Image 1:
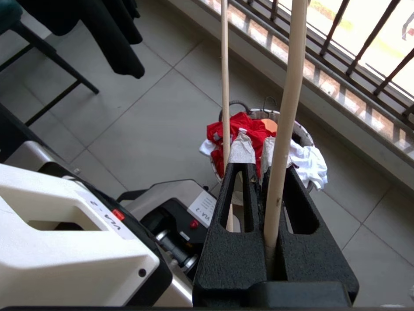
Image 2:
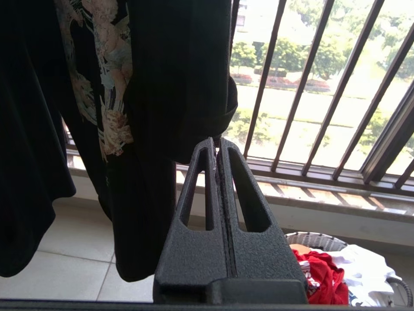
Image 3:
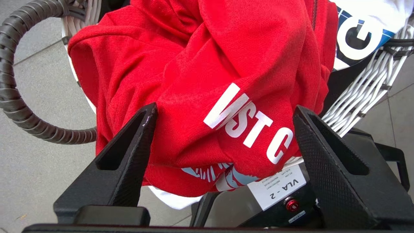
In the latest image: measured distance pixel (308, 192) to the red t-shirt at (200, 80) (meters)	0.40
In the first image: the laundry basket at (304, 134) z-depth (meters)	0.98
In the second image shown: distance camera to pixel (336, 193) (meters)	1.18
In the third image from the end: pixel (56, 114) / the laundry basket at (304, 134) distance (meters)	1.23
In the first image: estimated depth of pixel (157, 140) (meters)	1.41
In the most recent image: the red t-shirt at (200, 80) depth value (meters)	0.12
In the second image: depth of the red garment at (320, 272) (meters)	0.74
